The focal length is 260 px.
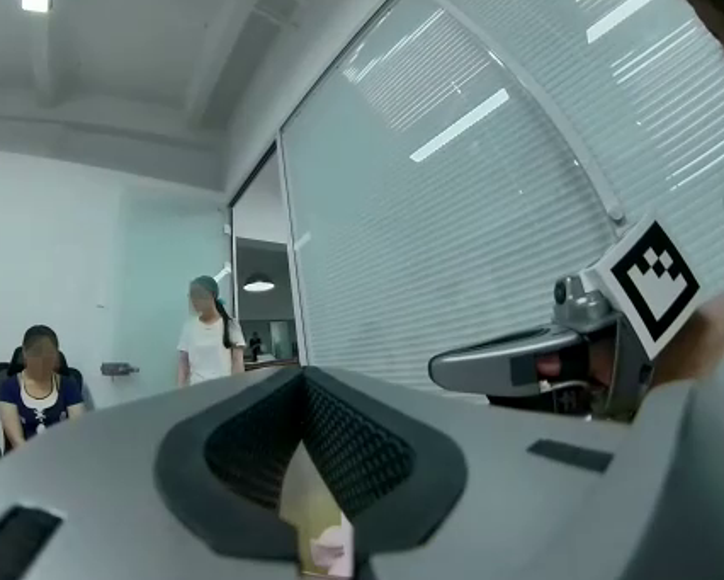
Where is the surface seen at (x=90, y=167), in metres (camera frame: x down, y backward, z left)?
(-0.864, -1.111, 2.017)

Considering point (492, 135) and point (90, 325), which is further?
point (90, 325)

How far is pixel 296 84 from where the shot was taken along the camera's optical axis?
4.106 feet

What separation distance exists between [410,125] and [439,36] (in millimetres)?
365

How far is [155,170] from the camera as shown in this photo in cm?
159.0

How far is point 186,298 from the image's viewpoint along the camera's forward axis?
1.559 meters

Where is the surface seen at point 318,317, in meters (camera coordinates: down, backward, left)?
(0.116, -1.069, 0.177)

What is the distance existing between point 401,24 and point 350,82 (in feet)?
1.127

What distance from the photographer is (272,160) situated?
160.3 cm

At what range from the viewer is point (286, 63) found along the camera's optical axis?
1354 mm

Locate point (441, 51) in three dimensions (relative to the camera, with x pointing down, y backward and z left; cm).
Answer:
(-78.3, -66.2, -32.0)

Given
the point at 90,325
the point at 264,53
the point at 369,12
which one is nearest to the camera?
the point at 369,12

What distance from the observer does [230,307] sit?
1.776 m

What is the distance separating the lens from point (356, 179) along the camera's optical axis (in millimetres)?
943

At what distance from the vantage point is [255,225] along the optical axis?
7.457ft

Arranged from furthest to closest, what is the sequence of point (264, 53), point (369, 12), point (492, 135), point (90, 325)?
point (264, 53), point (90, 325), point (369, 12), point (492, 135)

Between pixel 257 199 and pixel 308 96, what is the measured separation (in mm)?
1119

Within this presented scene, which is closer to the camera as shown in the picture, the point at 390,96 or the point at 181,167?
the point at 390,96

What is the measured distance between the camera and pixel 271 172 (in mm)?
1730

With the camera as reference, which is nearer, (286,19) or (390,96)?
(390,96)

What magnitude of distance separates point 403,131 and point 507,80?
36.5 centimetres

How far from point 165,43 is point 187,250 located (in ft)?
6.217

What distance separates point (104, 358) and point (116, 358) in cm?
7.7
